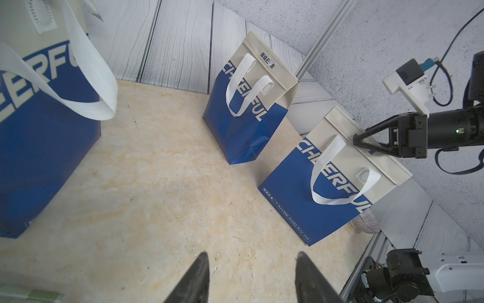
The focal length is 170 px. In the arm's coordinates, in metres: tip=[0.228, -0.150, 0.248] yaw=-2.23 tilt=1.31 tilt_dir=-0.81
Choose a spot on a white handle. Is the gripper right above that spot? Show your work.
White handle: pixel (336, 144)
Going straight down, the gripper lands: below the picture
Offset right in the picture ≈ 0.222 m
Offset up in the picture ≈ 0.246 m
Picture right, in the arm's axes = (cos(yaw), sin(yaw)) = (cos(-2.23), sin(-2.23)) = (-0.612, -0.790)
Picture up, in the arm's axes = (-sin(yaw), cos(yaw)) = (0.790, -0.612)
Move = offset right × picture right + offset up × picture up = 0.222 × (-0.612, -0.790) + 0.246 × (0.790, -0.612) = (0.058, -0.326) m
Target = tip + move = (0.228, -0.150) + (0.058, -0.326) = (0.286, -0.476) m
Distance to move = √(0.058² + (-0.326)²) = 0.331 m
Lined up (within 0.02 m)? 0.331 ≥ 0.02, so no
